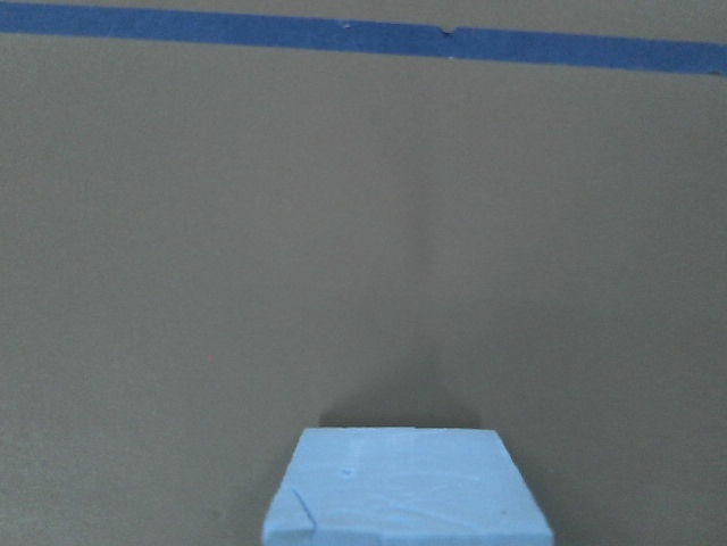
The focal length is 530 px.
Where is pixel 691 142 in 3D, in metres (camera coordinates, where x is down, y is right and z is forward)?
(-0.042, 0.105, 0.168)

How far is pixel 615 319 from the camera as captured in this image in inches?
6.74

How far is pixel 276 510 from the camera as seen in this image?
11.4cm

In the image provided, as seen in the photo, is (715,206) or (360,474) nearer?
(360,474)

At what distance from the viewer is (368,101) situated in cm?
16.9

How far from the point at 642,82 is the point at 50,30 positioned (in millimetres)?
192

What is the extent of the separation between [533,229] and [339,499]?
0.10 metres

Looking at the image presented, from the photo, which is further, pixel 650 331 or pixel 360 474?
pixel 650 331

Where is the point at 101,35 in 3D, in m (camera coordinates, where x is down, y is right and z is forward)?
(-0.078, -0.085, 0.171)

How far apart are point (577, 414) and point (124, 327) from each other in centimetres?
15.3

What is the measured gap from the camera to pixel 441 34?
0.17 m

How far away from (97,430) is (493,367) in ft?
0.44

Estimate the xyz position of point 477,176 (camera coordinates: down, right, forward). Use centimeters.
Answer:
(-3.2, 3.7, 17.0)

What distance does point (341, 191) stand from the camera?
171 mm

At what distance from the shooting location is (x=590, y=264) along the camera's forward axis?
0.17 meters

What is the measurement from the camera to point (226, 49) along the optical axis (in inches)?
6.68

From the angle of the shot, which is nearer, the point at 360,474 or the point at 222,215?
the point at 360,474

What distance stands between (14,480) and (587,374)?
197 millimetres

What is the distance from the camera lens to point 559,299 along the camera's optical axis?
0.17 metres

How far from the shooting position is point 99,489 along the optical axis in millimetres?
179

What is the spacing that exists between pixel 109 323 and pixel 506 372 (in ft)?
0.43
